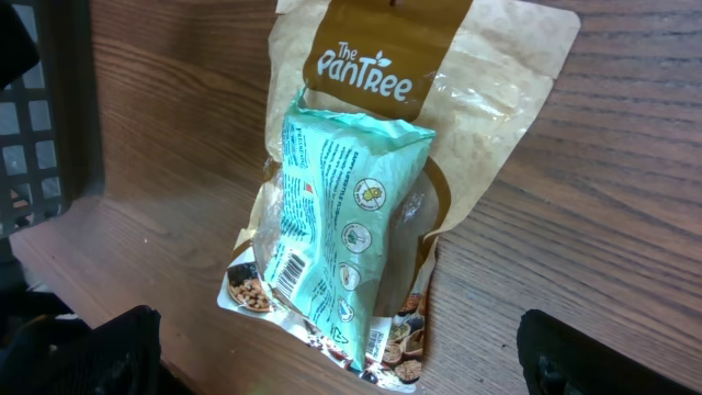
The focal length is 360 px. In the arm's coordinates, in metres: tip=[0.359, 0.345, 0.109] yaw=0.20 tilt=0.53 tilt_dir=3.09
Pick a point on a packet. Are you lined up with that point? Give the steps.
Packet: pixel (446, 65)
Going straight down, the gripper lands at: (444, 216)
Offset right in the image ≈ -0.004 m
Offset up in the image ≈ 0.070 m
Image right, in the arm's axes = (cos(yaw), sin(yaw)) = (cos(0.20), sin(0.20)) = (0.980, 0.199)
Image up, in the arm's axes = (-sin(yaw), cos(yaw)) = (-0.199, 0.980)
Move = offset right × image right + offset up × image up = -0.004 × (0.980, 0.199) + 0.070 × (-0.199, 0.980) = (-0.018, 0.068) m
Target = tip + move = (0.359, 0.345) + (-0.018, 0.068) = (0.341, 0.413) m
Distance to move = √((-0.018)² + 0.068²) = 0.070 m
Lined up (within 0.02 m)? 0.070 ≥ 0.02, so no
